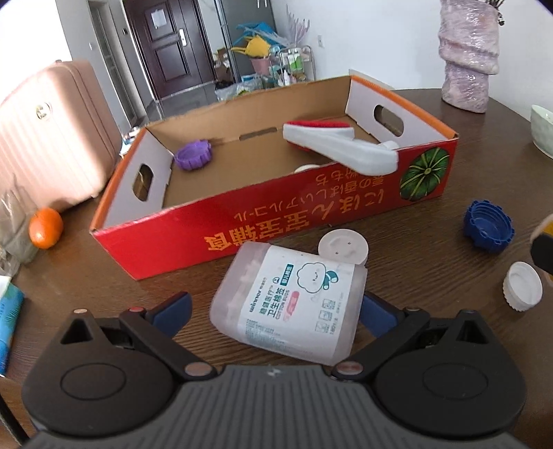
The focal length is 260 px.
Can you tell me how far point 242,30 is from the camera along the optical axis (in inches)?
82.14

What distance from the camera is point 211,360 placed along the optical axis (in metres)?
0.161

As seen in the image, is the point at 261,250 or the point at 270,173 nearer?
the point at 261,250

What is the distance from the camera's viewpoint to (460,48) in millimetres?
299

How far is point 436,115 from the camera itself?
1.219ft

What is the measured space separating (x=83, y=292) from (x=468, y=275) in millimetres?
376

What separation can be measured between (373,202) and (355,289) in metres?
0.103

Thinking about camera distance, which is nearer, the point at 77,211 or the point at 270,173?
the point at 270,173

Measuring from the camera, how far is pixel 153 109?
351.5 cm

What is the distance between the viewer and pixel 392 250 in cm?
20.0

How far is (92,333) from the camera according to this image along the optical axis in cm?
6.4

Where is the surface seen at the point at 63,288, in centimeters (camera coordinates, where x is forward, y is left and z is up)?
(22.9, 26.0, -7.6)

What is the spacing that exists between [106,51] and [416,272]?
386.7cm

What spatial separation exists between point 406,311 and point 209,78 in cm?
472.5

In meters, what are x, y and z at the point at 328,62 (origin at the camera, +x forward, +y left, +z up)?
(1.423, -0.340, 1.055)

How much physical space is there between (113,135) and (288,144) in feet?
1.002

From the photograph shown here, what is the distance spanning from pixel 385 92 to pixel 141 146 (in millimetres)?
323

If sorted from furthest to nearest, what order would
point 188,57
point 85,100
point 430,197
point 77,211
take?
point 188,57, point 77,211, point 85,100, point 430,197

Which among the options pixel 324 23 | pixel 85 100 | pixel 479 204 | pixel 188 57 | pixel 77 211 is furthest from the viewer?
pixel 188 57

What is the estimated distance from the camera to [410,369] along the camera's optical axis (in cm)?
5.3

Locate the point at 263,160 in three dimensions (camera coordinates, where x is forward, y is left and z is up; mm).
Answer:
(328, 16, 83)

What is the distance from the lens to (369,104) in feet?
1.044
